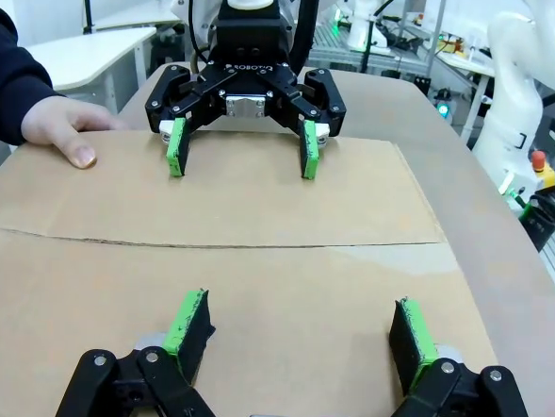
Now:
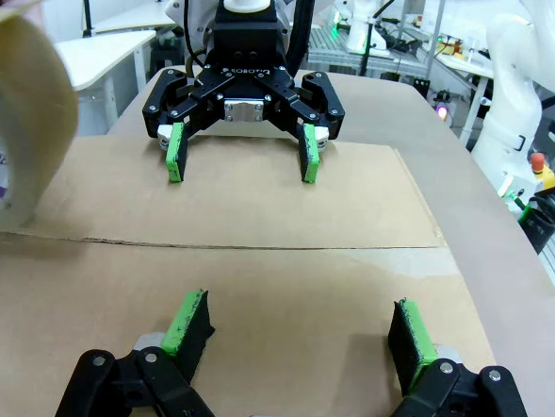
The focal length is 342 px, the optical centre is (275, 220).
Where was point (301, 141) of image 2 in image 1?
[302, 138]
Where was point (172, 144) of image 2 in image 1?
[173, 139]
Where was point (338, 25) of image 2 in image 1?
[339, 23]
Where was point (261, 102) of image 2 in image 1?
[263, 98]
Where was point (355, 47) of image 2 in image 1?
[356, 45]
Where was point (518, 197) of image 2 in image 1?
[519, 195]
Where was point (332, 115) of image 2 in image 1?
[333, 112]
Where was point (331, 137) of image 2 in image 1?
[331, 134]
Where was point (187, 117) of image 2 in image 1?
[189, 112]
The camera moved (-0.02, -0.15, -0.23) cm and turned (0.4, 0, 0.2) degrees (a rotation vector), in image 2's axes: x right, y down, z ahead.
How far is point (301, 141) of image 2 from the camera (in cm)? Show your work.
In image 1: (302, 138)
Lens distortion: small
With the camera's turn undone = (302, 138) rotated by (-0.4, 0, -0.2) degrees = (302, 140)
Disparity in x = 302 - 301 = 1 px, too small to triangulate
Estimated depth ≈ 24.0 cm
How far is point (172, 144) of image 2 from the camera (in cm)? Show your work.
In image 1: (173, 139)
Lens distortion: small
With the camera's turn undone = (173, 139) rotated by (-0.4, 0, -0.2) degrees = (173, 142)
Disparity in y = 142 - 144 = -2 px, too small to triangulate
Estimated depth ≈ 22.0 cm
